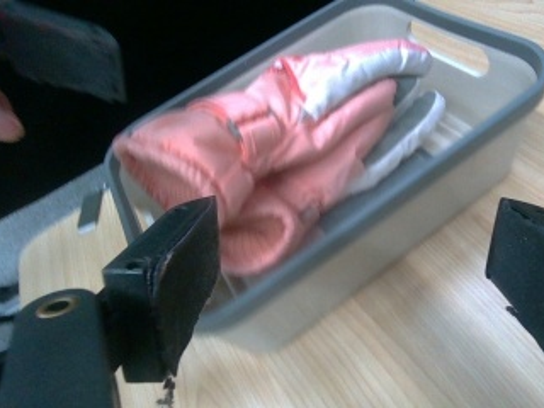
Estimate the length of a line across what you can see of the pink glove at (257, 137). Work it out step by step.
Real size ≈ 18.8 cm
Opposite edges: (146, 191), (428, 56)
Size in pixels = sqrt((428 - 146)^2 + (191 - 56)^2) = 313 px
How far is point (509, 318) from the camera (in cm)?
22.0
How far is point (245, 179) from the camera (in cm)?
17.8
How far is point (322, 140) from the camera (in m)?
0.21
